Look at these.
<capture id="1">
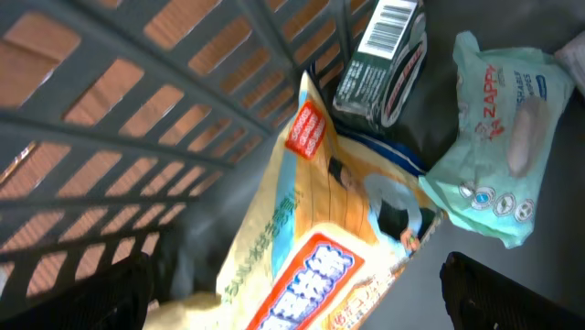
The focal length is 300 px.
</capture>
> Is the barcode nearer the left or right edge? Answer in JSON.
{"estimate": "right"}
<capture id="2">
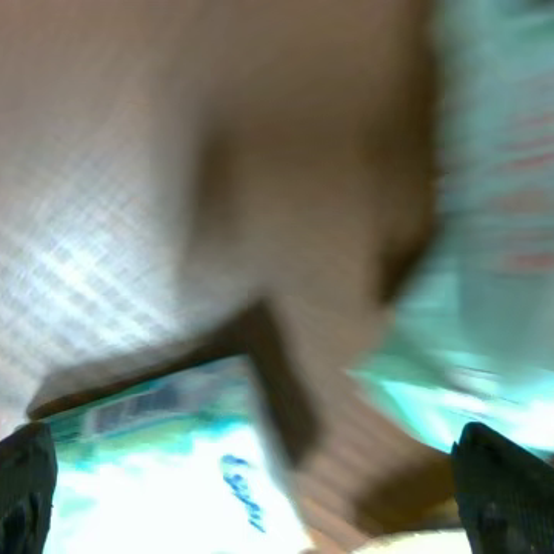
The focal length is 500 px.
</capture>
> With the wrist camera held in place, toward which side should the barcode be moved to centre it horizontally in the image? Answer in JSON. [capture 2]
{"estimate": "right"}
